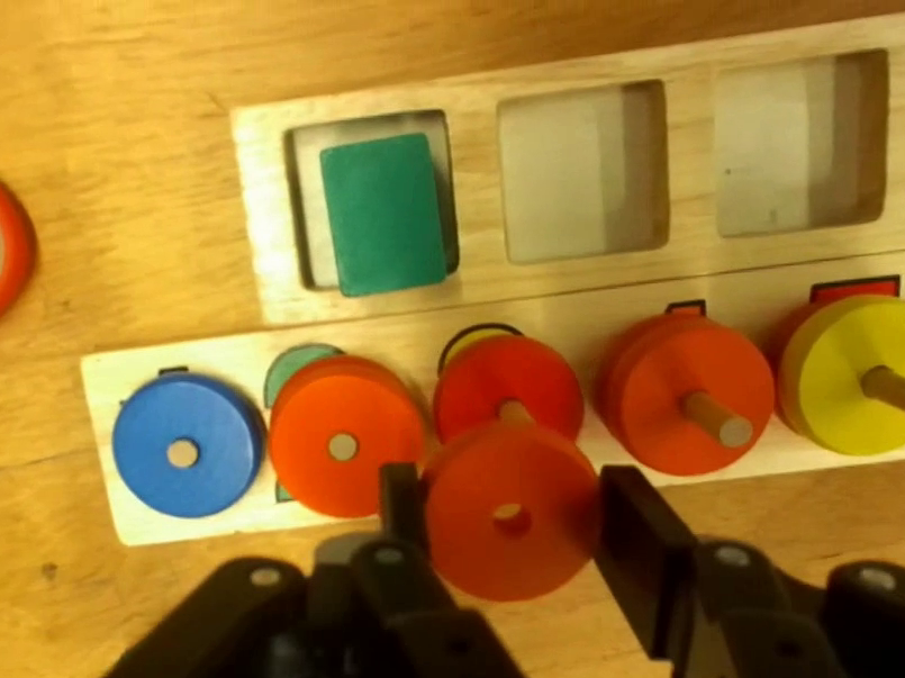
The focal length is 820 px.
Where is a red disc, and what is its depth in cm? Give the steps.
Position in the image: (506, 377)
Opposite edges: (435, 388), (579, 387)
Span in pixels = sqrt((579 - 435)**2 + (388 - 387)**2) = 144 px
Actual span ~ 3.5 cm
Depth = focal length * actual span / span in pixels = 820 * 3.5 / 144 = 19.9 cm
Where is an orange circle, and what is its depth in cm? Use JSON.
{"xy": [495, 557], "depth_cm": 16.2}
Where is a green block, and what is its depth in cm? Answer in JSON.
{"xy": [382, 214], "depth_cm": 17.9}
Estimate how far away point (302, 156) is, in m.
0.204
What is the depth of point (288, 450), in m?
0.195
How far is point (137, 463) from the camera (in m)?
0.209
